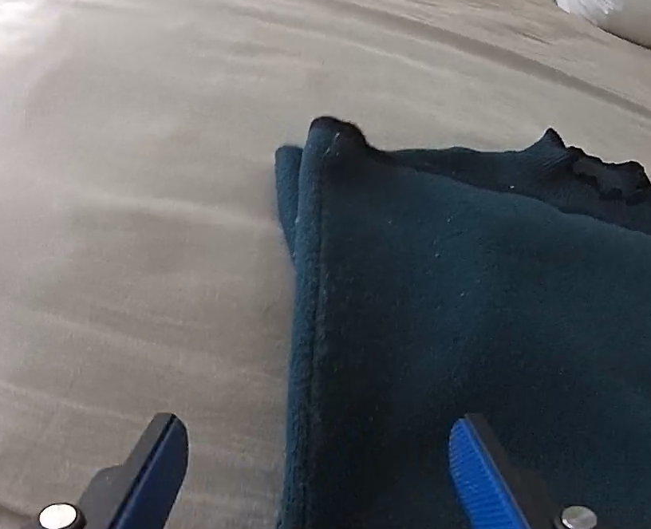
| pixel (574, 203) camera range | 31 cm |
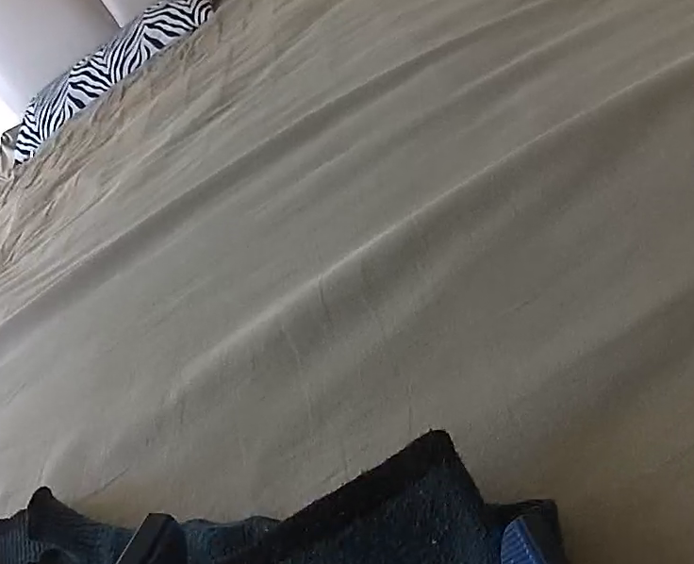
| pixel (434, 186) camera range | 31 cm |
